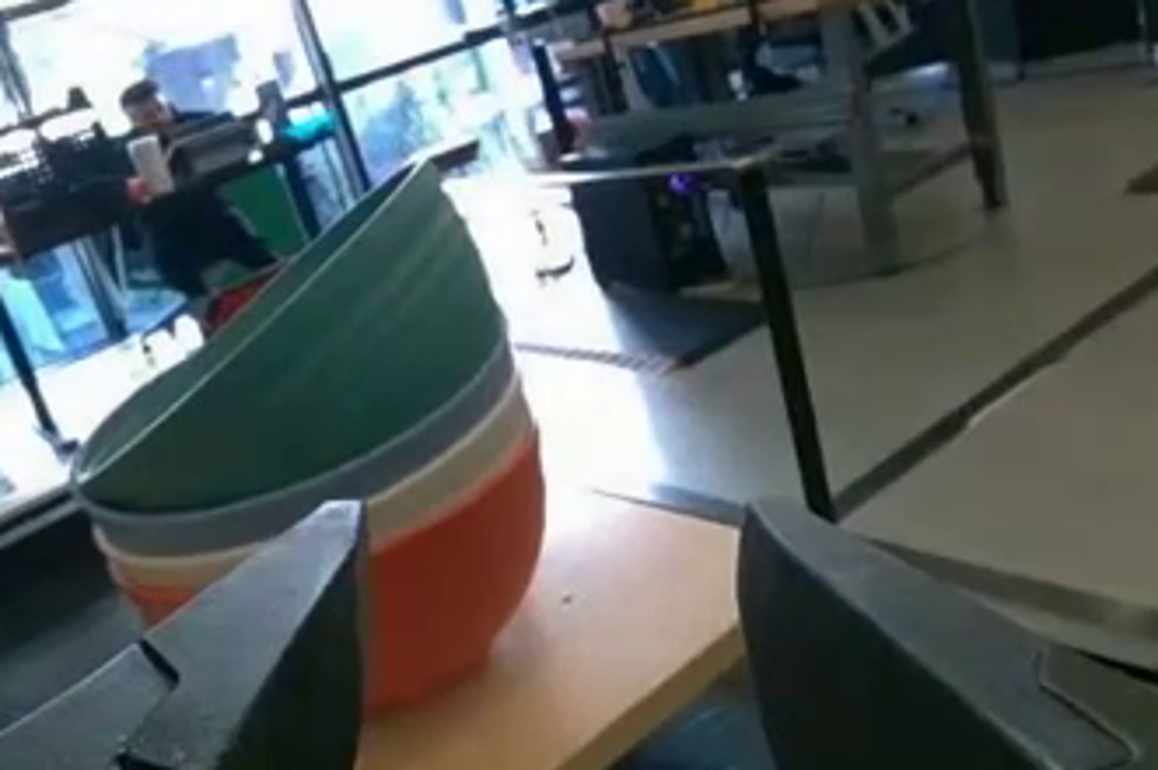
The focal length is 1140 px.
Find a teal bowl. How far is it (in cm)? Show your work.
Pixel: (365, 334)
Edges: (159, 510), (471, 244)
Size in pixels = sqrt((471 - 159)^2 + (510 - 244)^2) = 410 px
Actual size ≈ 11.8 cm
Depth = focal length * actual size / size in pixels = 1140 * 11.8 / 410 = 32.8 cm
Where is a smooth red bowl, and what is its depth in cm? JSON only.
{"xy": [453, 572], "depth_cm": 34.6}
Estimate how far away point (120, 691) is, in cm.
6.8
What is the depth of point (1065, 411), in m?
2.480
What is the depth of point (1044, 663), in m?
0.073
